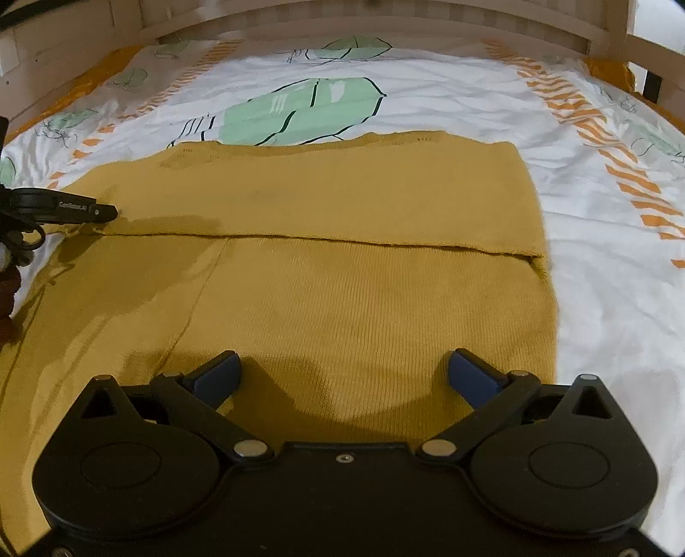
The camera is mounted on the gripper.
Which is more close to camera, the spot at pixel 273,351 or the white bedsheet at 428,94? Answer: the spot at pixel 273,351
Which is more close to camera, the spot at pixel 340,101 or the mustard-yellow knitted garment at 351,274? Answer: the mustard-yellow knitted garment at 351,274
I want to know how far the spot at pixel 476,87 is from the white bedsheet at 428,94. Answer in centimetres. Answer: roughly 12.3 centimetres
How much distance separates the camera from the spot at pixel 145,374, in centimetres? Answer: roughly 13.1 centimetres
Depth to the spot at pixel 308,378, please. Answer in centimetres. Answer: roughly 12.7 centimetres
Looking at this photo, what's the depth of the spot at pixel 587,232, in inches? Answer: roughly 7.1 inches
